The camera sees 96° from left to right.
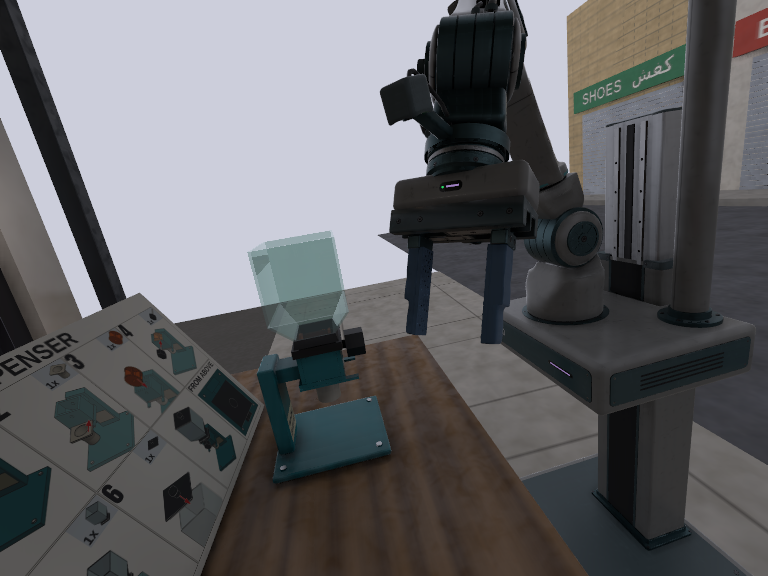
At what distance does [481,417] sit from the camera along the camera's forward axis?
5.900 feet

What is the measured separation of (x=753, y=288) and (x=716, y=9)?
133.60 inches

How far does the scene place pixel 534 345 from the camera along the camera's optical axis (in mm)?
681

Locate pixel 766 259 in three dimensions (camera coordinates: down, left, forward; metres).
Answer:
(-0.274, -3.674, 3.345)

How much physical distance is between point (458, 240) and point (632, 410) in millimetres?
801

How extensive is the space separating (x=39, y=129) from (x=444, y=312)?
3.004m

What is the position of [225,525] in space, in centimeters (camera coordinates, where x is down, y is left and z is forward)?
(29.5, 19.7, 43.2)

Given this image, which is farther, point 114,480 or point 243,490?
point 243,490

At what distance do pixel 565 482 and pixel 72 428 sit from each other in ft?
3.980

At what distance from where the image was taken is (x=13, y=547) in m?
0.272

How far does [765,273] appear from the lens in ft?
9.912

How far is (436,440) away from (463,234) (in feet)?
1.174

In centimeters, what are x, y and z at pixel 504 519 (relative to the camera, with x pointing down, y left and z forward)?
(25.4, -13.2, 38.2)

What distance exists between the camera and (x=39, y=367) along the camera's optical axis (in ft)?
1.245

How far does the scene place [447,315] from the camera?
3258mm

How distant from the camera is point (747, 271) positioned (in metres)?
3.130

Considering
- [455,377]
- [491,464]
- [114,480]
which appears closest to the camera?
[114,480]

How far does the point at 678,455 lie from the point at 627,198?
0.607 m

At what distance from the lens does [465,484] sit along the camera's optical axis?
17.10 inches

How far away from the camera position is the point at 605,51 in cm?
942.7

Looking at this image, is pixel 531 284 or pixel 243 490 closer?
pixel 243 490

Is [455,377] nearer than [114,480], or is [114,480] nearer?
[114,480]

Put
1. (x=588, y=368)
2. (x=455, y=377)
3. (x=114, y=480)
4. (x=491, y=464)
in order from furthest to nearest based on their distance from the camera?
(x=455, y=377) → (x=588, y=368) → (x=491, y=464) → (x=114, y=480)
